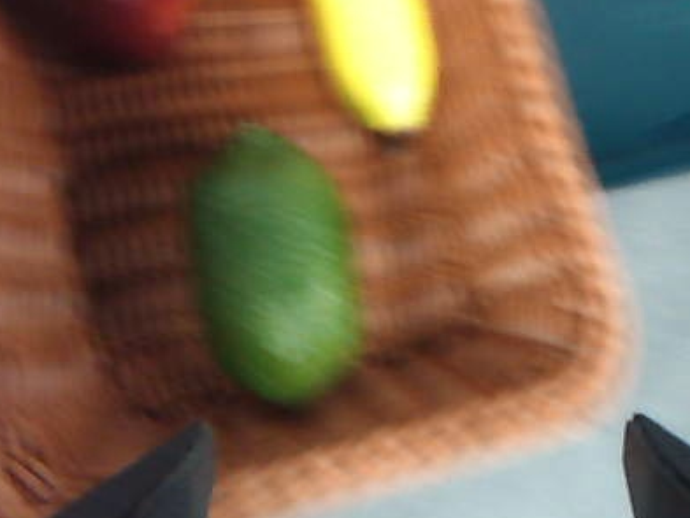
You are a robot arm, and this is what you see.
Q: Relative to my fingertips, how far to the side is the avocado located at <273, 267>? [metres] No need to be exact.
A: 0.04 metres to the left, more or less.
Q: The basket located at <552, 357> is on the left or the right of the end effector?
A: Easy: right.
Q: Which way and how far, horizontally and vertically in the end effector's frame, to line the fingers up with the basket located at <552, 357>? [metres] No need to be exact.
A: Move 0.04 metres to the right and 0.05 metres down.
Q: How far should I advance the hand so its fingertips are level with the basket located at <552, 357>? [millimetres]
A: Roughly 124 millimetres ahead of the tips.
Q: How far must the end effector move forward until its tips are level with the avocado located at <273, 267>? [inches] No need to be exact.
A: Roughly 4 inches ahead of the tips.
